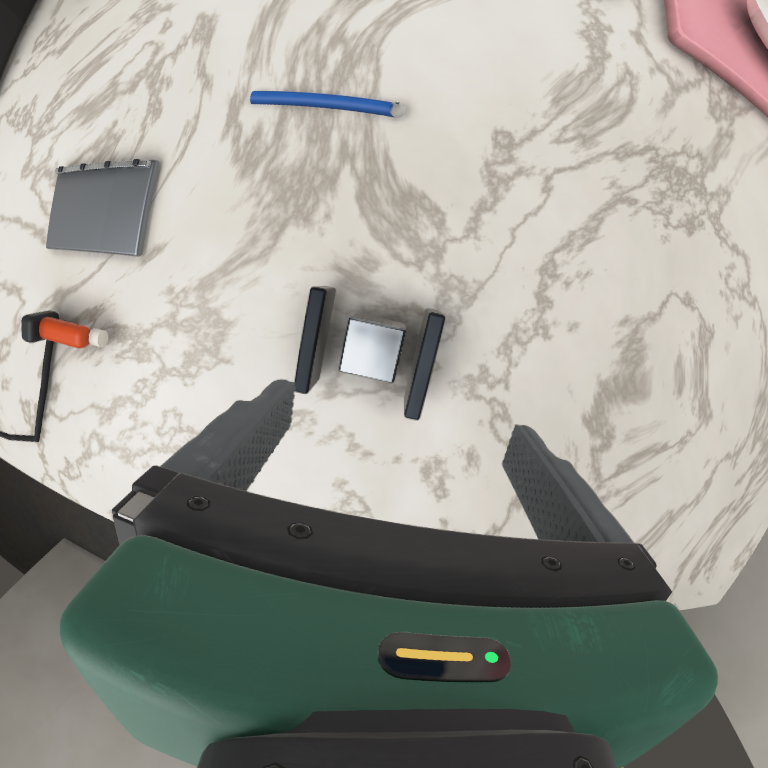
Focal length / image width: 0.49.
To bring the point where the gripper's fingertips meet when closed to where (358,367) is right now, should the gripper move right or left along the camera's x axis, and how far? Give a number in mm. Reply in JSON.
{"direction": "left", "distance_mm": 31}

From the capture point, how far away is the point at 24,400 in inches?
15.83

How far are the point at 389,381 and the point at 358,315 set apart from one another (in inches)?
2.56

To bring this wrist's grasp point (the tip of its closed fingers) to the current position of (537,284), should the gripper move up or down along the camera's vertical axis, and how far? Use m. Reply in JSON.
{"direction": "up", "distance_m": 0.117}

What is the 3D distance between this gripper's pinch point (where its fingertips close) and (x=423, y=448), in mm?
208

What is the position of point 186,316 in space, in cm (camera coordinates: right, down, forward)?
(-20.9, -7.2, 35.8)

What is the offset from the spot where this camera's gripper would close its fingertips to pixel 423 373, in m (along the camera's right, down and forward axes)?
(0.022, -0.029, 0.115)

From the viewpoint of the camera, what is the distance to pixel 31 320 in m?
0.303

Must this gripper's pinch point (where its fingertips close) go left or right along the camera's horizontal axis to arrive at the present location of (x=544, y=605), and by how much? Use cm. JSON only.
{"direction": "right", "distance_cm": 2.0}

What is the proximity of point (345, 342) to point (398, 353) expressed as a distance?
46 millimetres

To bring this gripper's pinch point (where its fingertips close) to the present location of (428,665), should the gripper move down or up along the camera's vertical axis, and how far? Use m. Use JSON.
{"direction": "down", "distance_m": 0.016}

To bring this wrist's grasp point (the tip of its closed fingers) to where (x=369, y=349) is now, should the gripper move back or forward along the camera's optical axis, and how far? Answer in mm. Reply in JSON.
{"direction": "forward", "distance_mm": 135}

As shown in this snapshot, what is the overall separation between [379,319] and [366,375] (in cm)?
5.3

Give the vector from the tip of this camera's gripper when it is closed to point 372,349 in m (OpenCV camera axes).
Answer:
(-0.019, -0.050, 0.135)

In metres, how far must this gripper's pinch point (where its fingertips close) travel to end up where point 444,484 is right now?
0.236

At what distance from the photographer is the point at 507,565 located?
6.4 cm

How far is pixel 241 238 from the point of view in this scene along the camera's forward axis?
335mm

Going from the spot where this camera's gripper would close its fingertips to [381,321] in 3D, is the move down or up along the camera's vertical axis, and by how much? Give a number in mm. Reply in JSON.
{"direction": "up", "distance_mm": 75}

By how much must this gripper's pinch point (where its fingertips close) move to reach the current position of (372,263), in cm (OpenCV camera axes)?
(-2.0, -13.2, 15.3)

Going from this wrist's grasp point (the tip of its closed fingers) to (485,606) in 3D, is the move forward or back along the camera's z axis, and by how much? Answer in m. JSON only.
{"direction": "back", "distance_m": 0.129}
